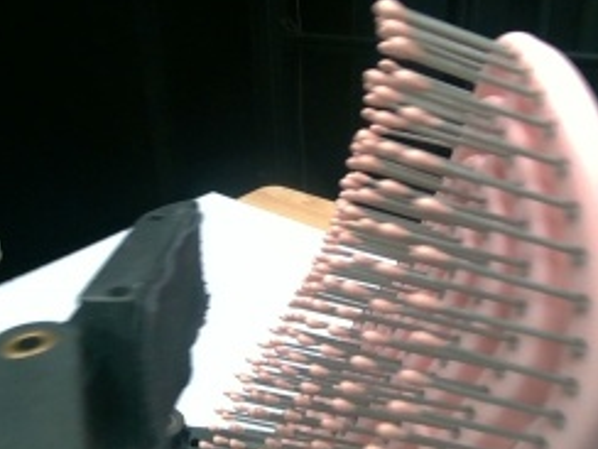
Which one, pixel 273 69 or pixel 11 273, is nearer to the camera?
pixel 11 273

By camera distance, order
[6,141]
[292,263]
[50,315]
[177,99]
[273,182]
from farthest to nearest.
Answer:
[273,182] > [177,99] > [6,141] > [292,263] > [50,315]

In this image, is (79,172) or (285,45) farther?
(285,45)

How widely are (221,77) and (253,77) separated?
0.090 meters

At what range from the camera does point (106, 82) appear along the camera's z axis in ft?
3.975

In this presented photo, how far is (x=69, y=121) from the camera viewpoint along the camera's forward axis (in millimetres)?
1173

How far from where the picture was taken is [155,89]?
1.310m

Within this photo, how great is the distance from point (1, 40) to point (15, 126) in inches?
6.75

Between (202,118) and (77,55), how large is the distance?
0.377 metres

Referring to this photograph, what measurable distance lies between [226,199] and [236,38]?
3.113ft

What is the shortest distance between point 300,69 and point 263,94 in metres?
0.122

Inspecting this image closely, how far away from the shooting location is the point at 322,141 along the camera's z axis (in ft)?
4.900

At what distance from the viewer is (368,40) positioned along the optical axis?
48.31 inches

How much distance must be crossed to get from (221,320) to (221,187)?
3.798 feet

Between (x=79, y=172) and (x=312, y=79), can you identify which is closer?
(x=79, y=172)

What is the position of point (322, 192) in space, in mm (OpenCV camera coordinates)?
(68, -95, 1569)

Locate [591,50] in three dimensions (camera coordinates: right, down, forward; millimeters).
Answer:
(970, -578, 1736)

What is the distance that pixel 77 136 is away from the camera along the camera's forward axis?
1195 mm

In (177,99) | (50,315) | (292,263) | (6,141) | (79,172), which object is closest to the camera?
(50,315)

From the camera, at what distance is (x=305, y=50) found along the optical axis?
1.387 m

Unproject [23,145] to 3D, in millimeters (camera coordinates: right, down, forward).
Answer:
(-582, -166, 1114)

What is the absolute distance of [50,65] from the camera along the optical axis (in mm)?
1105

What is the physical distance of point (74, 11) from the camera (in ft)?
3.638
